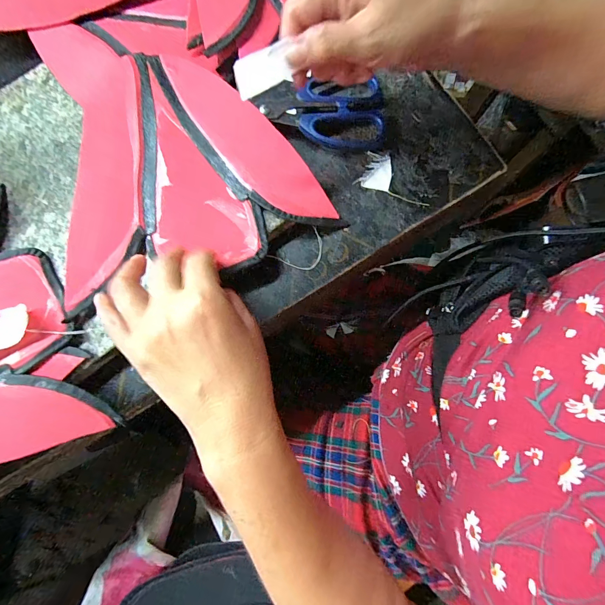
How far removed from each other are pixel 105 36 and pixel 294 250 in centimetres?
28.1

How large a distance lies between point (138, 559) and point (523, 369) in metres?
0.477

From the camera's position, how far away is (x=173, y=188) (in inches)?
11.17

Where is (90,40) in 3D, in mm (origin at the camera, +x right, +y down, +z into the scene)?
(-202, -249, 319)

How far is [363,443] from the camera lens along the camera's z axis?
399 millimetres

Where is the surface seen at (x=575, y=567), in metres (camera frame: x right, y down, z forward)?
(0.125, 0.122, 0.154)

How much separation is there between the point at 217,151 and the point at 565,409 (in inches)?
12.37

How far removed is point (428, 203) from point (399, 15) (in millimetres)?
142

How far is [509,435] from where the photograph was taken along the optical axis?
0.218 metres

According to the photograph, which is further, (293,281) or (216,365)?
(293,281)

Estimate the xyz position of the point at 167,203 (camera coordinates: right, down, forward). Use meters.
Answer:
(-0.113, -0.084, 0.282)

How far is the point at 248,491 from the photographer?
0.190m

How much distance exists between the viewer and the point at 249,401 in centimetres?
19.4

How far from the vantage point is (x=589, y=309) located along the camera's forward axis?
20.8cm

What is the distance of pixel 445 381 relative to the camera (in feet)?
1.012

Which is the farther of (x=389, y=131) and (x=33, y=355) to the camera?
(x=389, y=131)

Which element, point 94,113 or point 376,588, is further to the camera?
point 94,113

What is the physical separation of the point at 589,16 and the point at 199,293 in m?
0.321

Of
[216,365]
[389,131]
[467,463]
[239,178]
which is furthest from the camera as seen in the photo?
[389,131]

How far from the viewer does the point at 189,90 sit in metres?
0.300

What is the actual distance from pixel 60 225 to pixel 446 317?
371 millimetres

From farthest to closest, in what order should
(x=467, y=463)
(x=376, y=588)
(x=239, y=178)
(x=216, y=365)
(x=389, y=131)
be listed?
(x=389, y=131) → (x=239, y=178) → (x=467, y=463) → (x=376, y=588) → (x=216, y=365)

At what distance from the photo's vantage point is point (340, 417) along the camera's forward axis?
0.427 metres
